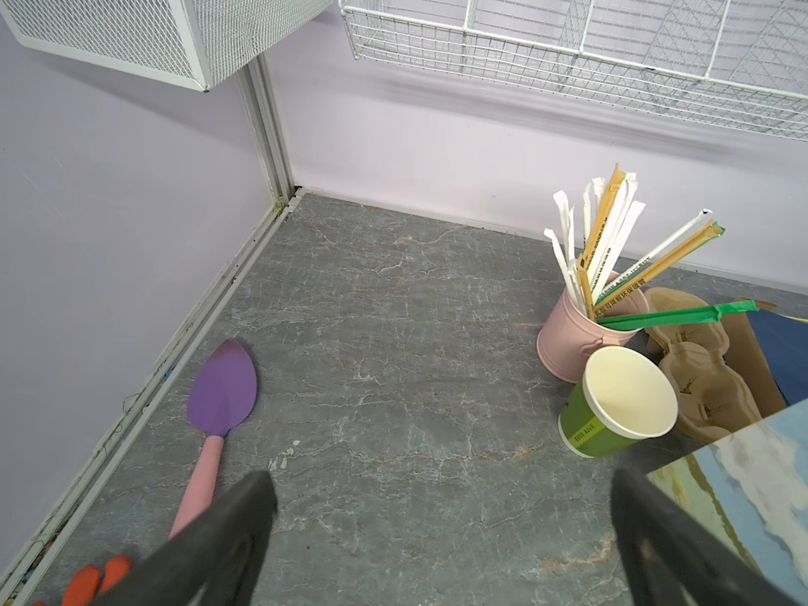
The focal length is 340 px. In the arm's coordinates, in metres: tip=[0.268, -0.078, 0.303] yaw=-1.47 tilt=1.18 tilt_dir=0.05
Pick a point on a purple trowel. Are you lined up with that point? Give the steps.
Purple trowel: pixel (222, 388)
Spot straight below the gripper: (394, 580)
Error right in the picture ≈ -0.210 m
Error up in the picture ≈ 0.167 m
Picture right, in the arm's axes = (cos(yaw), sin(yaw)) = (cos(-1.47), sin(-1.47)) = (0.101, -0.995)
Picture up, in the arm's axes = (-sin(yaw), cos(yaw)) = (0.995, 0.101)
Move = error right × picture right + error up × picture up = -0.210 × (0.101, -0.995) + 0.167 × (0.995, 0.101) = (0.145, 0.226) m
New position = tip + move = (0.268, -0.078) + (0.145, 0.226) = (0.413, 0.148) m
Distance to move = √(0.145² + 0.226²) = 0.269 m
Lined up (within 0.02 m)? 0.269 ≥ 0.02, so no
